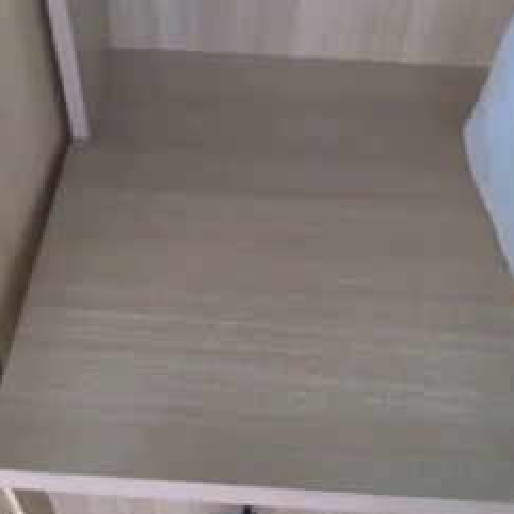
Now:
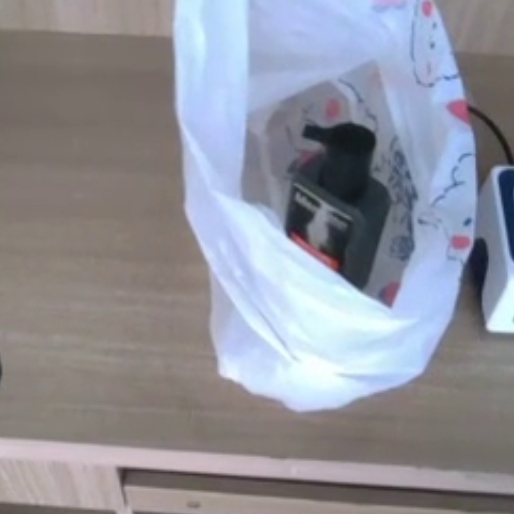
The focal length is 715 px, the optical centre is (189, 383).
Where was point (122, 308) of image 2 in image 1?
[453, 354]
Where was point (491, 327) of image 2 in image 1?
out of view
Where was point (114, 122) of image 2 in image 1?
[378, 153]
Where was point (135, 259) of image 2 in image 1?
[448, 301]
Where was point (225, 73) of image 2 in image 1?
out of view
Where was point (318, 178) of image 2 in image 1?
out of view
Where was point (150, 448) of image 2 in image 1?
out of view
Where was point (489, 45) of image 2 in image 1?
out of view
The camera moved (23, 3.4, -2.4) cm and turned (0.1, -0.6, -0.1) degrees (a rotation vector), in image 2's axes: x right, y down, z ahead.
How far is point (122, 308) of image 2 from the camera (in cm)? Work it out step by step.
Match in image 1: (453, 354)
Lens distortion: small
Corrected for the turn = (453, 354) rotated by (-0.1, 0.6, 0.1) degrees = (462, 356)
Parallax in x = 462 - 122 = 340 px
Pixels from centre = 462 - 189 = 273 px
Depth = (focal length · move right - pixels from centre · move ahead) / parallax = (715 · 23 - 273 · (-2.4)) / 340 = (16445 - (-655.2)) / 340 = 17100.2 / 340 = 50.3 cm
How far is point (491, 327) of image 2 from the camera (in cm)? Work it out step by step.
Match in image 1: out of view, so can't triangulate
Depth by eye ≈ 48.2 cm
